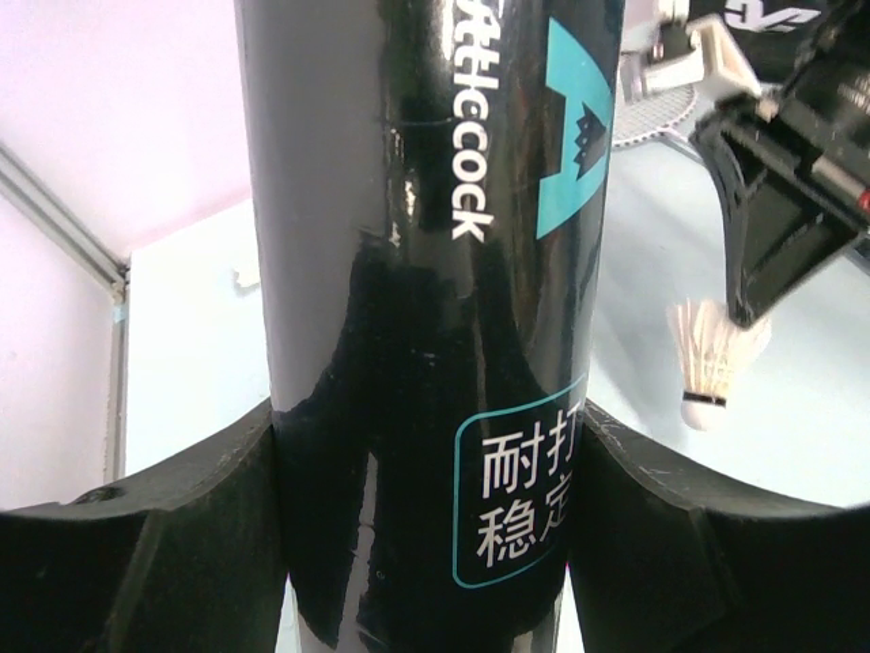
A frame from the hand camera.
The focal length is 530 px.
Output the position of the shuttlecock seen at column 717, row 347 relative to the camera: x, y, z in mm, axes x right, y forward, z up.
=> 179, 340, -11
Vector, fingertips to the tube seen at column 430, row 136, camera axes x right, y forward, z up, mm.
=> 1, -78, 44
